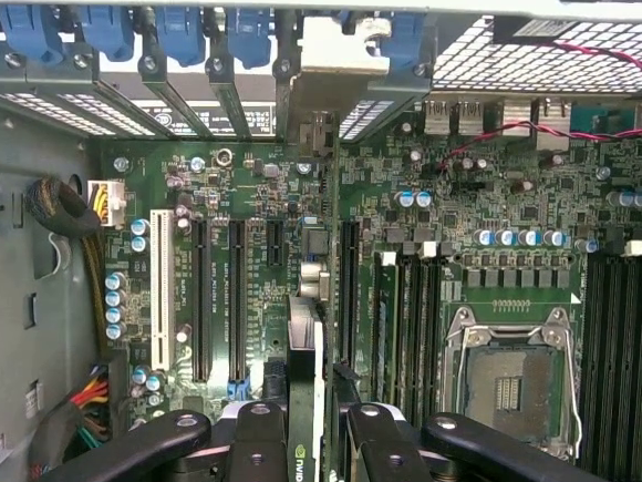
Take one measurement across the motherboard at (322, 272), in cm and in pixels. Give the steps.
Physical size ~ 27.5 cm
Edge pixels: (105, 254), (585, 294)
Size in pixels = sqrt((585 - 105)**2 + (294 - 254)**2) = 482 px
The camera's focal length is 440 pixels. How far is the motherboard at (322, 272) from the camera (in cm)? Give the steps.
Depth = focal length * physical size / size in pixels = 440 * 27.5 / 482 = 25.1 cm
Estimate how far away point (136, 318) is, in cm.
24.2
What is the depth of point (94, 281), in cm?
23.5
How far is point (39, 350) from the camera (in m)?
0.19
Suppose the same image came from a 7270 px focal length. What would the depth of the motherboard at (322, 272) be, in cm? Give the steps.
Depth = focal length * physical size / size in pixels = 7270 * 27.5 / 482 = 414.8 cm
